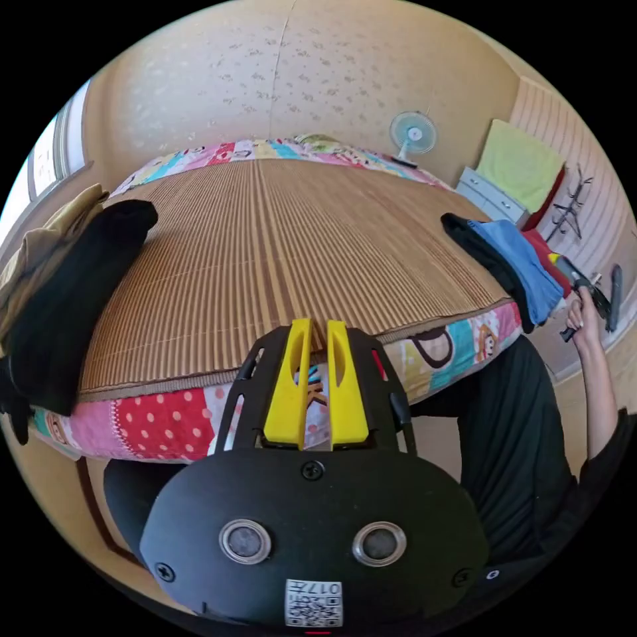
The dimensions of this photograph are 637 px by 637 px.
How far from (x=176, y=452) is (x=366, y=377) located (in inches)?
7.50

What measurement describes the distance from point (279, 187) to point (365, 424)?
0.53m

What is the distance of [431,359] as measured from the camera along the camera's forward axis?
195mm

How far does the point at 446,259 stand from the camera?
33.6 centimetres

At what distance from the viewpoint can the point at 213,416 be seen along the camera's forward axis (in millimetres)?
134

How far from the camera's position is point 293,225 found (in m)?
0.30

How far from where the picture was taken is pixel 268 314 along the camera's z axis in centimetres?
19.3

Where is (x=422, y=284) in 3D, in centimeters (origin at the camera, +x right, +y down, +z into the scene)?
(15.9, -6.4, 26.3)

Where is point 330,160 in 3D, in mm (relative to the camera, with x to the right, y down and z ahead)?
(45, -806, 706)

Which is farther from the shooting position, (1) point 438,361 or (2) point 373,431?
(1) point 438,361

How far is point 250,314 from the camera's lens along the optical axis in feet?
0.62

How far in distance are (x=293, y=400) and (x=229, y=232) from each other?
0.978 ft

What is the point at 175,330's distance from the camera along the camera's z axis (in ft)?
0.53

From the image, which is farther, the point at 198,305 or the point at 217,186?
the point at 217,186

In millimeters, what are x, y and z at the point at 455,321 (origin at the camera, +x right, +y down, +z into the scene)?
(196, -5, 230)

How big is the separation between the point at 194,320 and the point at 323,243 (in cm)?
21.3

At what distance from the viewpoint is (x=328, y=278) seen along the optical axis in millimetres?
237

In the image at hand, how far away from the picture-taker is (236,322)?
0.592 ft

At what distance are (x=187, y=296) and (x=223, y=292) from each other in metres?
0.05

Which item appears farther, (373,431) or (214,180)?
(214,180)

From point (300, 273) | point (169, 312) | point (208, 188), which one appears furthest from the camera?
point (208, 188)

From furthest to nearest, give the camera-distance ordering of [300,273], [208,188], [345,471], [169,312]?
1. [208,188]
2. [300,273]
3. [169,312]
4. [345,471]

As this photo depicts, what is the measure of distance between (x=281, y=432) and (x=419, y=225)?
1.759 feet
